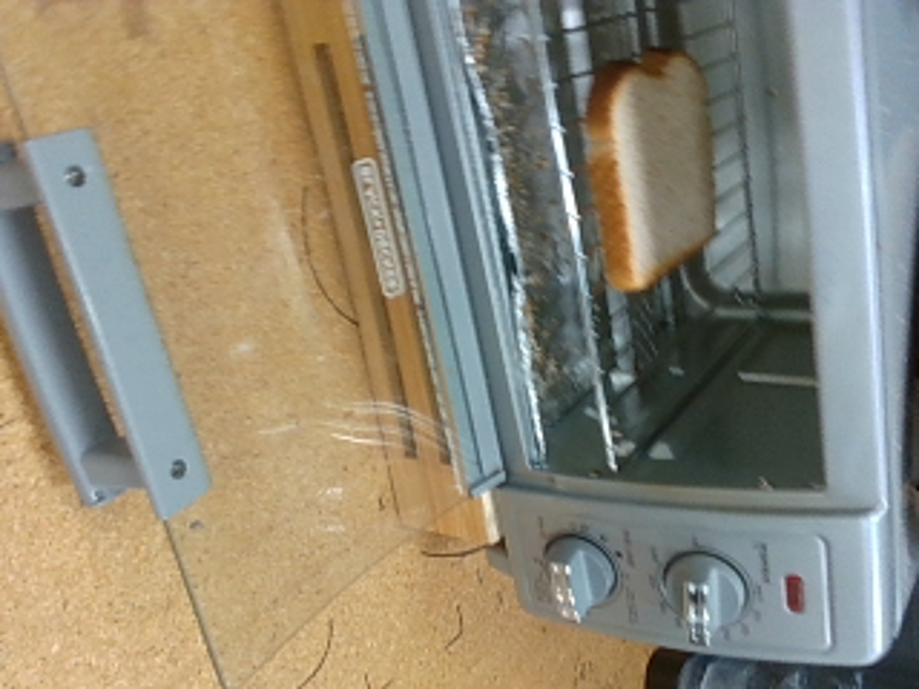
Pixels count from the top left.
Question: Please give distance of the shiny temperature knob located at [581, 572] from the brown crust located at [604, 173].
[A] 19 cm
[B] 11 cm
Answer: [A]

Question: Does a 2 cm opening suffice to grasp the shiny temperature knob located at [581, 572] across its width?
[A] Yes
[B] No
Answer: [B]

Question: How far off is the brown crust from whoever took this picture?
[A] 22 cm
[B] 38 cm
Answer: [B]

